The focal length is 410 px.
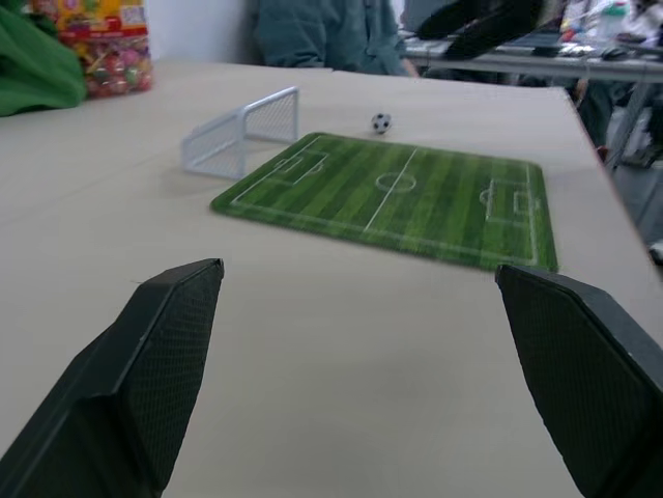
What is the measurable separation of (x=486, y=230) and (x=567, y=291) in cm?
20.4

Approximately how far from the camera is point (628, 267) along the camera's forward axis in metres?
0.240

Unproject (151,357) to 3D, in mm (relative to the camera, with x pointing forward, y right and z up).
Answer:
(63, -28, -17)

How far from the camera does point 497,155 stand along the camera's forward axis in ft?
1.295

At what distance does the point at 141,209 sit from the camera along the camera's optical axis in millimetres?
298

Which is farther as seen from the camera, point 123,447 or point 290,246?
point 290,246

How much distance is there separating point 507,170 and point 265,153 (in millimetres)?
223

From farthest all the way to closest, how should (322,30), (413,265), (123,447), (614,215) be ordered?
(322,30), (614,215), (413,265), (123,447)

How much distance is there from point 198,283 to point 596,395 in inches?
2.96

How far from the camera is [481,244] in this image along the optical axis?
0.840ft

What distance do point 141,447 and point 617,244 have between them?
0.969ft

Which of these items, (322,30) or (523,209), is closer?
(523,209)

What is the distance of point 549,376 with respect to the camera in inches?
3.08

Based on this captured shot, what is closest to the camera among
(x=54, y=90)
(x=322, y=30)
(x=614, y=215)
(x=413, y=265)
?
(x=413, y=265)

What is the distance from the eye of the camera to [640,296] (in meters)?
0.218

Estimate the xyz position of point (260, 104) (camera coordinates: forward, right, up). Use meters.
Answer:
(0.336, -0.058, 0.120)

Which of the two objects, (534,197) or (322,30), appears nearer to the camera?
(534,197)

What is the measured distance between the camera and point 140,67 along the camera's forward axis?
1.990 ft

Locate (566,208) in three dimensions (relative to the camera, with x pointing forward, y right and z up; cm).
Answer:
(30.3, 17.5, 3.2)

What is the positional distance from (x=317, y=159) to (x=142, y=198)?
0.505ft

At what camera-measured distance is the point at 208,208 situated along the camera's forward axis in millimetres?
300

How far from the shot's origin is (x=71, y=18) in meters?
0.526

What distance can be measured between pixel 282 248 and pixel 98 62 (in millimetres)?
499
